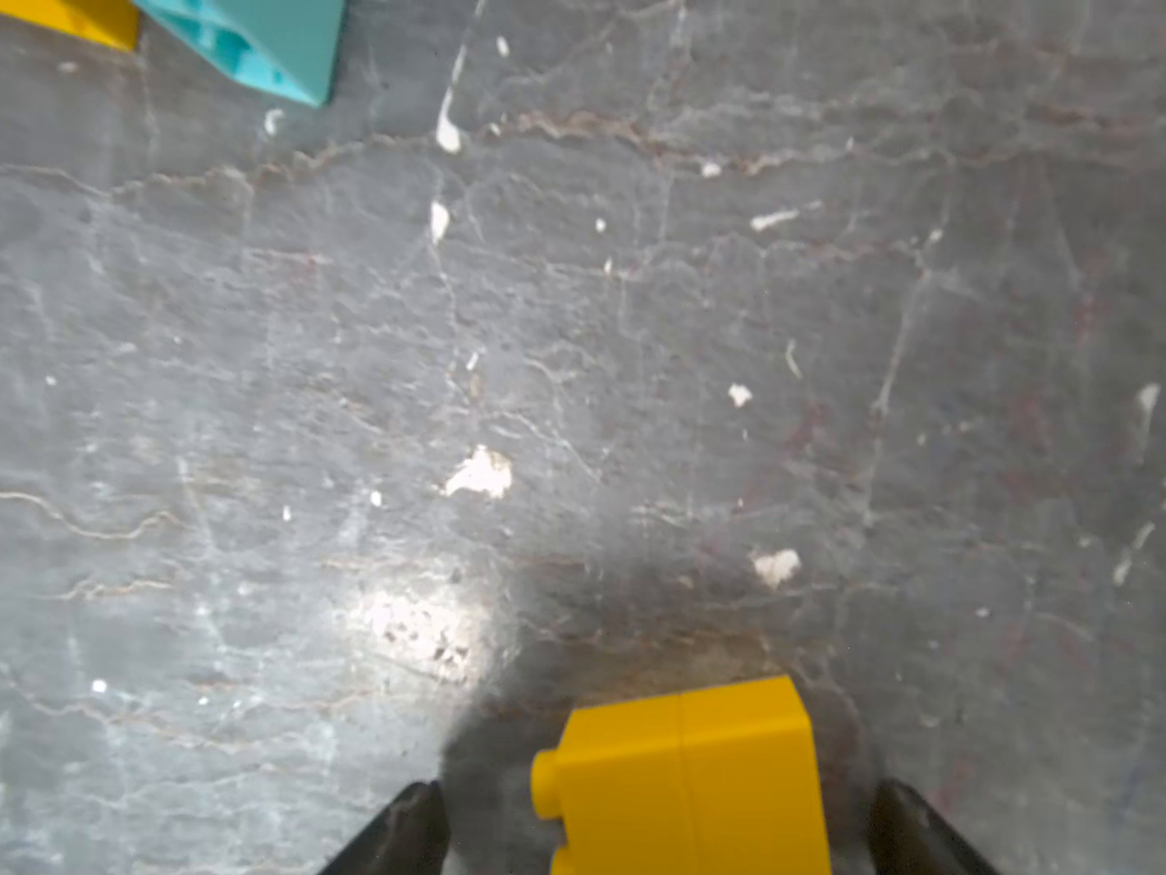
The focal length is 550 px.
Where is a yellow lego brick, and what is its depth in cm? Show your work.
Location: (680, 781)
Edge pixels: (568, 839), (821, 800)
Size in the image = sqrt((821 - 568)^2 + (839 - 800)^2) = 256 px
Physical size: about 3.8 cm
Distance from the camera = focal length * physical size / size in the image = 550 * 3.8 / 256 = 8.2 cm
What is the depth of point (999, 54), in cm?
8.4
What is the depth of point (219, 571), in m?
0.09
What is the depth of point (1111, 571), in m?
0.09
